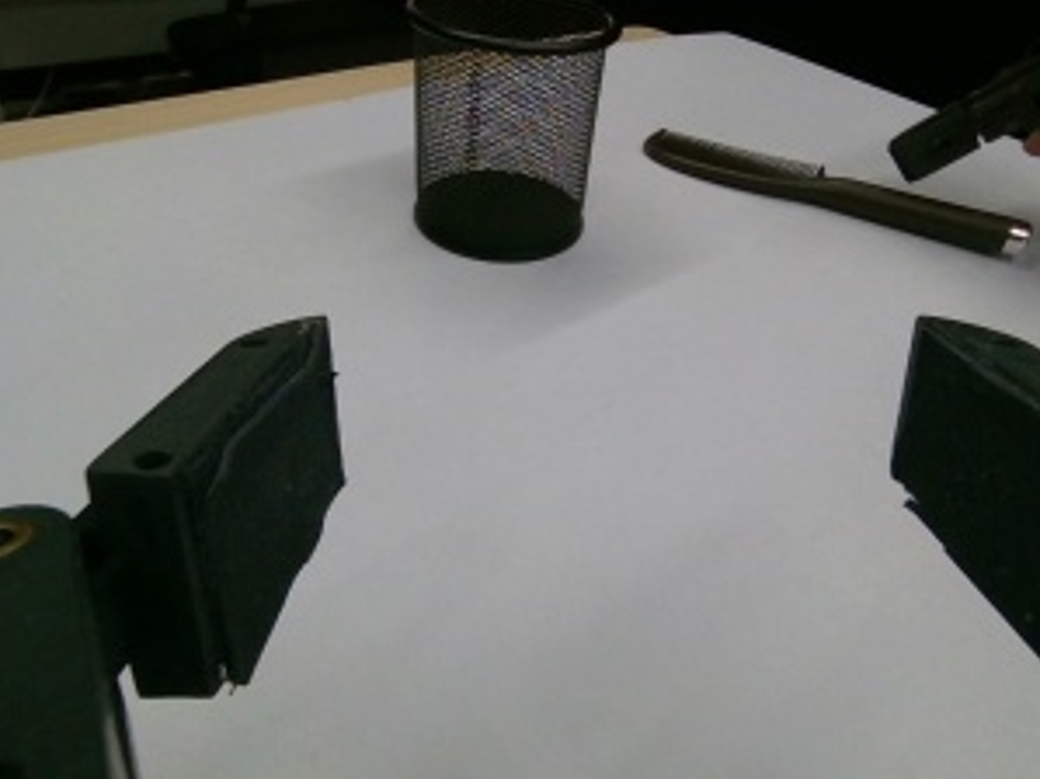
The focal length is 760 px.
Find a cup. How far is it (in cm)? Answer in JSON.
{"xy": [492, 213], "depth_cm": 33.4}
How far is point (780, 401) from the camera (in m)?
0.294
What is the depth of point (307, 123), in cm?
44.1
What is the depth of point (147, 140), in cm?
40.2
